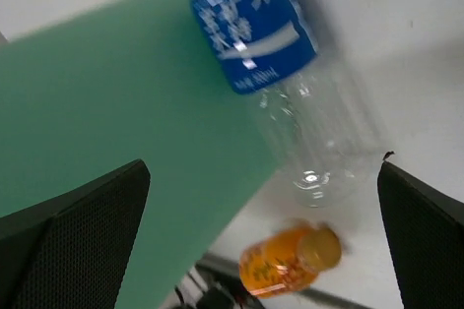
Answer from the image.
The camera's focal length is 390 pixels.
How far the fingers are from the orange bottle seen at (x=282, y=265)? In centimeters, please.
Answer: 28.0
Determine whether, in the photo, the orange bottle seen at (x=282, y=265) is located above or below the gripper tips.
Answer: below
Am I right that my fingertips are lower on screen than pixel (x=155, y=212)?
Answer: no
